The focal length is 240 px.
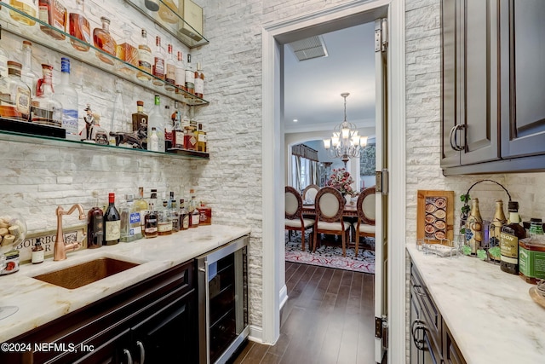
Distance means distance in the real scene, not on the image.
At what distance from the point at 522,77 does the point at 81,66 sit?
6.33 ft

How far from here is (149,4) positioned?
1.68 meters

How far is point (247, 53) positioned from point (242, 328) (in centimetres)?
212

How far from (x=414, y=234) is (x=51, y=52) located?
223 cm

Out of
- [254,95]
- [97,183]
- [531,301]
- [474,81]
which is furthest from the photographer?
[254,95]

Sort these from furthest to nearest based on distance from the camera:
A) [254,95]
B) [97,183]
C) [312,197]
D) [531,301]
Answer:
[312,197]
[254,95]
[97,183]
[531,301]

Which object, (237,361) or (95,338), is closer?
(95,338)

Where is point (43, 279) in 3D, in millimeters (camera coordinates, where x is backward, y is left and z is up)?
(-1025, 994, -422)

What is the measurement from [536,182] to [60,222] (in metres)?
2.21

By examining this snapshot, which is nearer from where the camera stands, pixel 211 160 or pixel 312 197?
pixel 211 160

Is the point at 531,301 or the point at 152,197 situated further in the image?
the point at 152,197

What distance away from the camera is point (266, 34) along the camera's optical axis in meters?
1.81

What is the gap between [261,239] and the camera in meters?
1.83

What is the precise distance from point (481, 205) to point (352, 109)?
4344 millimetres

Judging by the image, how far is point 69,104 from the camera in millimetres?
1201

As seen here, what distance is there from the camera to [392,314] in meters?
1.46

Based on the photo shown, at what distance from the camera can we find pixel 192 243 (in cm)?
144

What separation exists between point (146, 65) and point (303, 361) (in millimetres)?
2256

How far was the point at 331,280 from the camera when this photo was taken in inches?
113

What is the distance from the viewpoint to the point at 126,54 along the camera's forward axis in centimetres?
148

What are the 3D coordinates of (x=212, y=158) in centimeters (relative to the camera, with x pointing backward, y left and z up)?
(-201, 51, 20)

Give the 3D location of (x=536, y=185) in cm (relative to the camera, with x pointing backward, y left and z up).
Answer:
(-104, -116, -2)

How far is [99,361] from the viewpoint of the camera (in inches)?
32.8
